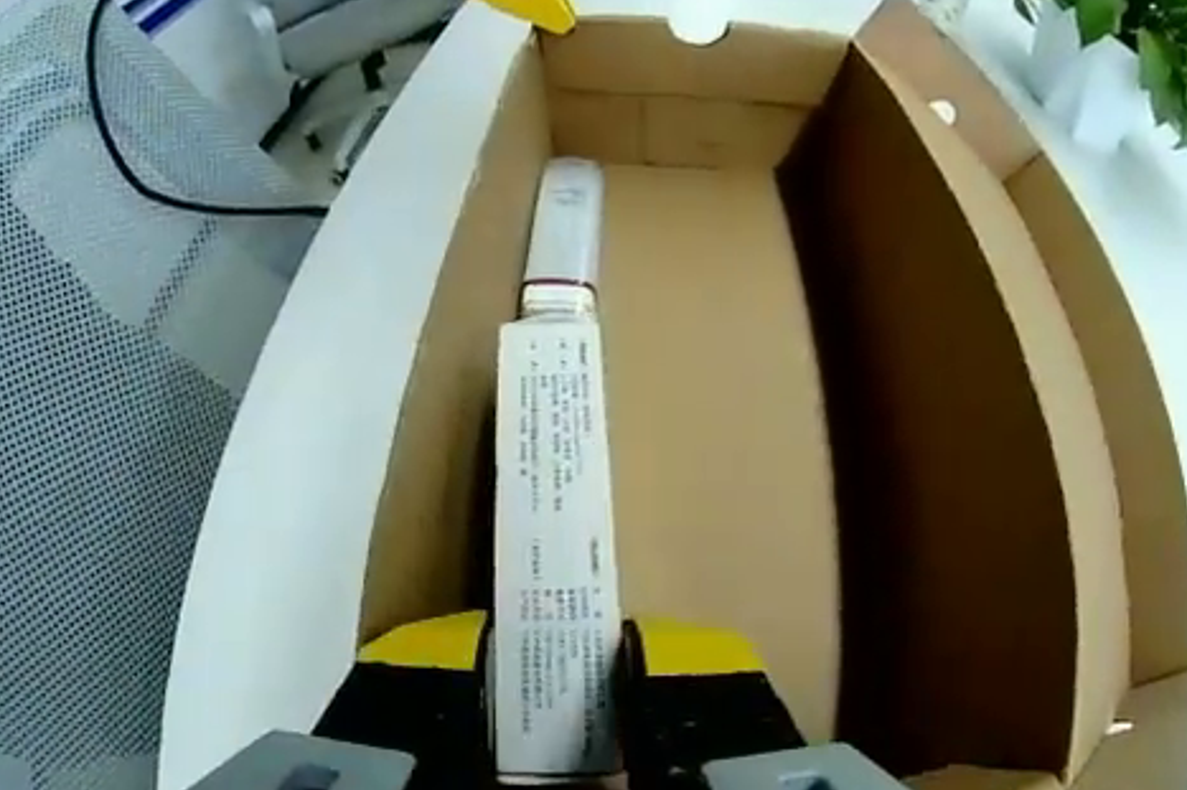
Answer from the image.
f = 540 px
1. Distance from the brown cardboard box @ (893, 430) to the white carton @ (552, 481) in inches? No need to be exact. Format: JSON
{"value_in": 5}
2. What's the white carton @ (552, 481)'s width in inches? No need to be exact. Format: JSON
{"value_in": 1}
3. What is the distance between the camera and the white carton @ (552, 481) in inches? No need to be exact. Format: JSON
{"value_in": 5}
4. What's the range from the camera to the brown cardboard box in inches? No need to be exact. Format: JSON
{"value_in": 6}
